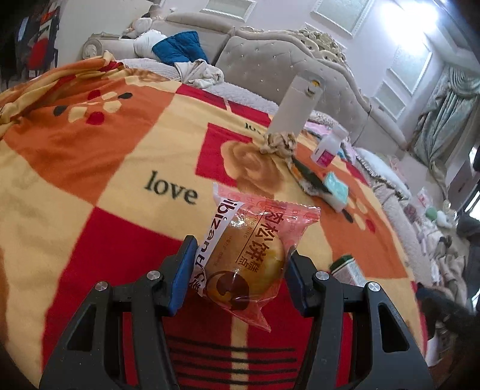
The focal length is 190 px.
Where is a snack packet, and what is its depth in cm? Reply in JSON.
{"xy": [240, 257], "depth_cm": 9.7}
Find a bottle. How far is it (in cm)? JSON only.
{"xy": [324, 154], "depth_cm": 37.6}
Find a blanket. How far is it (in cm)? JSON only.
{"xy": [112, 156], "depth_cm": 16.6}
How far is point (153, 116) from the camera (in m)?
0.25
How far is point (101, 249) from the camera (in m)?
0.10
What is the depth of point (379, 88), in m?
1.28
